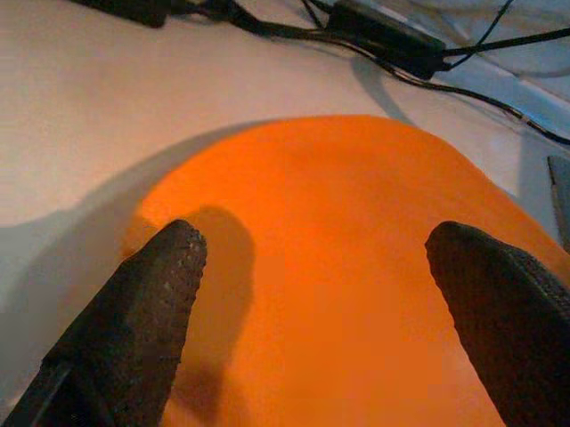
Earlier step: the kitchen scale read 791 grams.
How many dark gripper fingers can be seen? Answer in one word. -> Two
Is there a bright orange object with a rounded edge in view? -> Yes, there is a bright orange object with a rounded edge.
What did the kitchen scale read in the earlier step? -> 791 grams
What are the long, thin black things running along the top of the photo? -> Black cables
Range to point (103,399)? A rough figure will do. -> 6 cm.
